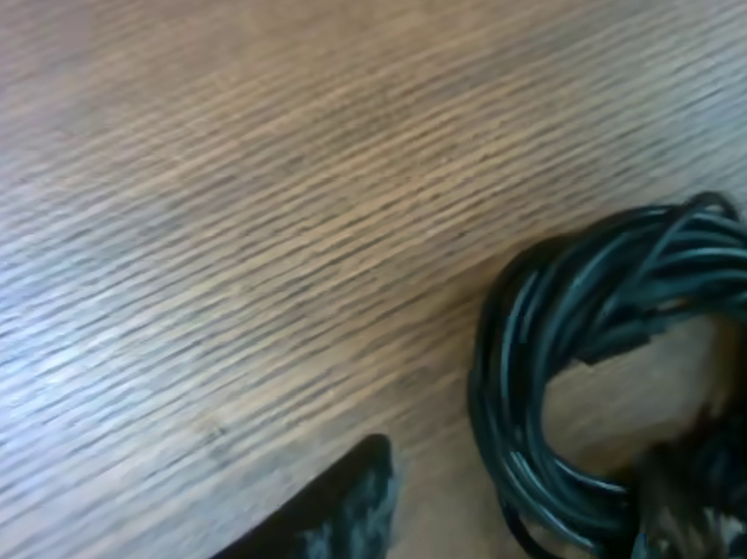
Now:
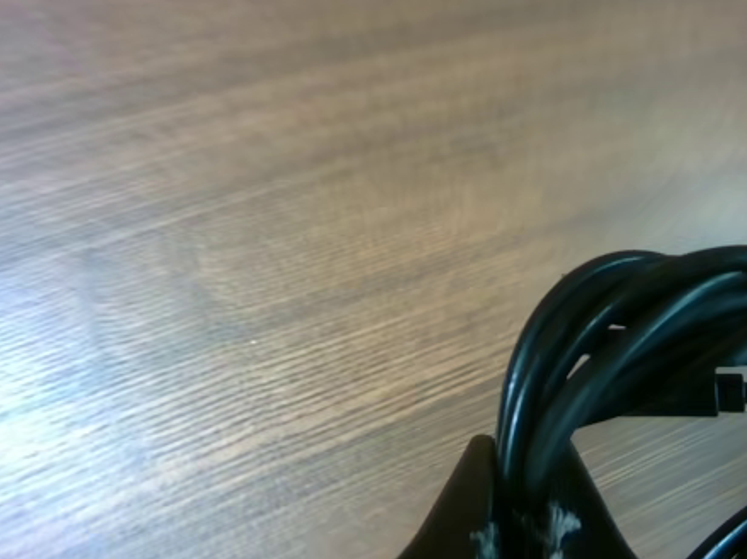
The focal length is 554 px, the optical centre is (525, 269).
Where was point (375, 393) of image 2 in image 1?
[125, 468]
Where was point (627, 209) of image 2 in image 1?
[599, 32]
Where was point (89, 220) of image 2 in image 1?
out of view
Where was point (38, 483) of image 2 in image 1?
out of view
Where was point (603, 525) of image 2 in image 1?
on the gripper
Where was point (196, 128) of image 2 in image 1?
out of view
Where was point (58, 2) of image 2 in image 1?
out of view
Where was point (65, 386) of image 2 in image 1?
out of view
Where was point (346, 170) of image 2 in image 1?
out of view
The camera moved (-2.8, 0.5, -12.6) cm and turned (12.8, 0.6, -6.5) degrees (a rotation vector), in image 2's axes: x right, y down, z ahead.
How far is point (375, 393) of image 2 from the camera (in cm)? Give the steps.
In image 1: (125, 468)
Lens distortion: small
Without the rotation = (125, 468) rotated by (-12.8, -0.6, 6.5) degrees = (43, 569)
Parallax in x = 43 - 375 = -332 px
Pixels from centre = 43 - 525 = -482 px
Depth = (focal length * move right - pixels from centre * move ahead) / parallax = (554 * (-2.8) - (-482) * (-12.6)) / (-332) = (-1551.2 - 6073.2) / (-332) = -7624.4 / (-332) = 23.0 cm
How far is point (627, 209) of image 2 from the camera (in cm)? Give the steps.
In image 1: (599, 32)
Lens distortion: small
Without the rotation = (599, 32) rotated by (-12.8, -0.6, 6.5) degrees = (606, 176)
Parallax in y = 176 - 209 = -33 px
Pixels from centre = 176 - 269 = -93 px
Depth = (focal length * move down - pixels from centre * move ahead) / parallax = (554 * 0.5 - (-93) * (-12.6)) / (-33) = (277 - 1171.8) / (-33) = -894.8 / (-33) = 27.1 cm
